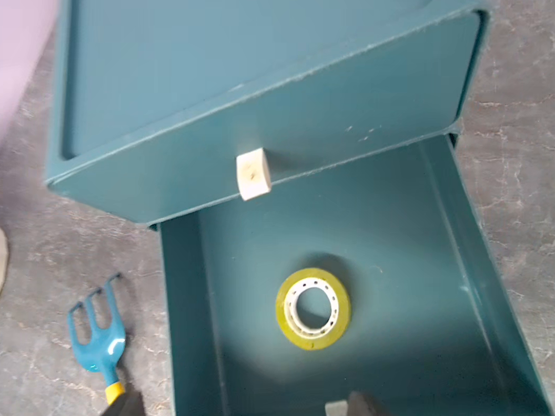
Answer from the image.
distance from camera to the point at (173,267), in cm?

The depth is 23.3 cm.

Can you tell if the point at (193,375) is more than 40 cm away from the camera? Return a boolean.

false

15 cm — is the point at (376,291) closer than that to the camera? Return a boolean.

false

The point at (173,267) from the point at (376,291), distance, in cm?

I'd say 13.5 cm.

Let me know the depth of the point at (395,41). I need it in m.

Estimated at 0.119 m.

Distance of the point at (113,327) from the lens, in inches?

About 14.1 in from the camera.

